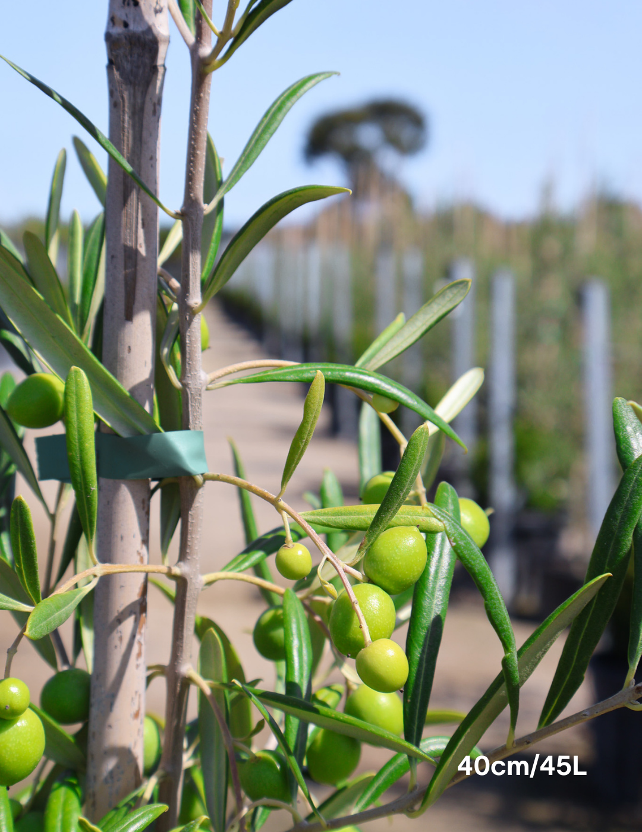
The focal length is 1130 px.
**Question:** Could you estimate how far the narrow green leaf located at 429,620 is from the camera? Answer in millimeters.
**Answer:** 284 millimeters.

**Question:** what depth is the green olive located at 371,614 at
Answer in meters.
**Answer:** 0.257 meters.

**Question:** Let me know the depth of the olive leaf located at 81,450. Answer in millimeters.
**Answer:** 267 millimeters.

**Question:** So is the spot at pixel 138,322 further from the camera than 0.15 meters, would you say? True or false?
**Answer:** True.

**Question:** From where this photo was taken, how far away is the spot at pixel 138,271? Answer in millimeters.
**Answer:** 298 millimeters.

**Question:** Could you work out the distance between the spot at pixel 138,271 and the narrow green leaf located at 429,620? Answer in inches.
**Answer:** 4.6 inches.

